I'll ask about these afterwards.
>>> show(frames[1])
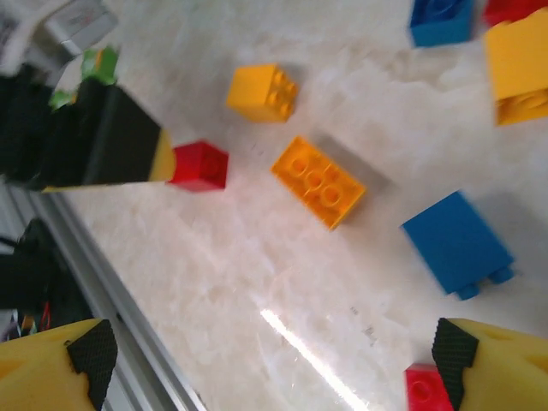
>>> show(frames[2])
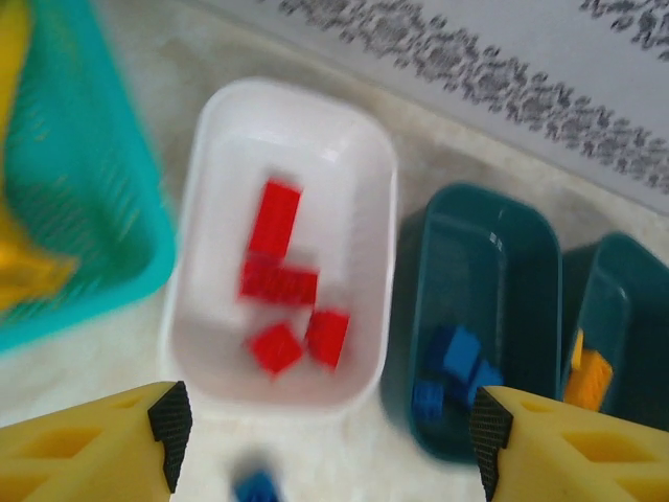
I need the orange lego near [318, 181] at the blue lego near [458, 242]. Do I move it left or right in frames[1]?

right

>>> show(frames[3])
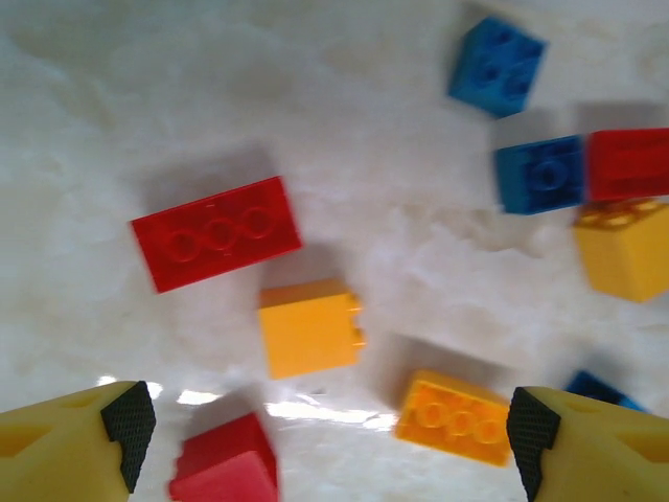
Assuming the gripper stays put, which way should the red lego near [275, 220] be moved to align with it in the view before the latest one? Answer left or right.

right

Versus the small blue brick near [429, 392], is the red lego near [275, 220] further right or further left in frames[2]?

left

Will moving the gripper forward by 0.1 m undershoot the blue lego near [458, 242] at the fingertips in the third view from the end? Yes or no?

no

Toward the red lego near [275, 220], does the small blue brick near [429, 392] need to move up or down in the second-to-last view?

up

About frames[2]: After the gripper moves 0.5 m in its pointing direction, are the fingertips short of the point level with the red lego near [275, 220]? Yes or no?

no

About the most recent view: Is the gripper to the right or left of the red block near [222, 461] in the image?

right

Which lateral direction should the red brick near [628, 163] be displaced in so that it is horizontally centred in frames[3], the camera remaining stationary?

left

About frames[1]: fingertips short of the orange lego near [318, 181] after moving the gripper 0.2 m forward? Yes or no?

no

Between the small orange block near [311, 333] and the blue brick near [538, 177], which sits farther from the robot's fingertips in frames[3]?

blue brick

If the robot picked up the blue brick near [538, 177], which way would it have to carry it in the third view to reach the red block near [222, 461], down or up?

down

